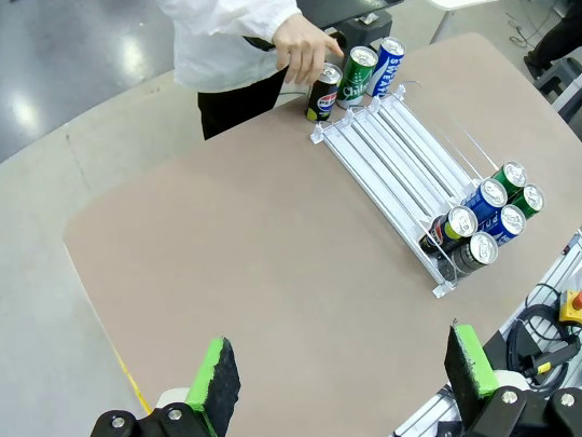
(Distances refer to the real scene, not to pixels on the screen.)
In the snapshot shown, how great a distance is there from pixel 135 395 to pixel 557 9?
208.27 inches

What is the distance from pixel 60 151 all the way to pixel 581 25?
9.768ft

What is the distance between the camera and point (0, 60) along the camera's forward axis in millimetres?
1832

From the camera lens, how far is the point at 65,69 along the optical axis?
183.7 cm

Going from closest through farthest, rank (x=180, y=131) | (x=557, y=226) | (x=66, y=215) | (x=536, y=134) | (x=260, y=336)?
(x=260, y=336)
(x=557, y=226)
(x=536, y=134)
(x=66, y=215)
(x=180, y=131)

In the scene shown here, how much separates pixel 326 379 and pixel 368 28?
61.62 inches

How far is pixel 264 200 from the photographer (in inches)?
26.33

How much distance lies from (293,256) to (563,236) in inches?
24.13

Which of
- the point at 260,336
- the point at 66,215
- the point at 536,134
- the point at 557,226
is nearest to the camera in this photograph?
the point at 260,336

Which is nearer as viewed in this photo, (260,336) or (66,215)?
(260,336)

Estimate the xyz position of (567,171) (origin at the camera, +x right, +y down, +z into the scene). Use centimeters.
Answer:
(69.7, -12.7, 81.1)

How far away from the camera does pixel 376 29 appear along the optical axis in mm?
1636

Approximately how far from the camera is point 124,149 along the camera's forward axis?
166.0cm

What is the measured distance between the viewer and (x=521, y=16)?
2.963 meters

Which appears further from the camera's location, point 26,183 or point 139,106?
point 139,106

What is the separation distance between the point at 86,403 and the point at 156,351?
97.7cm

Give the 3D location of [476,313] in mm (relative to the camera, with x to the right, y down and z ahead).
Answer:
(334, 170, 635)

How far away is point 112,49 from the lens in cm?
192.8

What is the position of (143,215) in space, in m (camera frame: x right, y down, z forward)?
(-0.250, -0.007, 0.632)

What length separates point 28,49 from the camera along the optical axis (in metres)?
1.884

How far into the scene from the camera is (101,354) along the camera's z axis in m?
1.285

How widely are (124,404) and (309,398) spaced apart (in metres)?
1.010

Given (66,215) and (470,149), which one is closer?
(470,149)
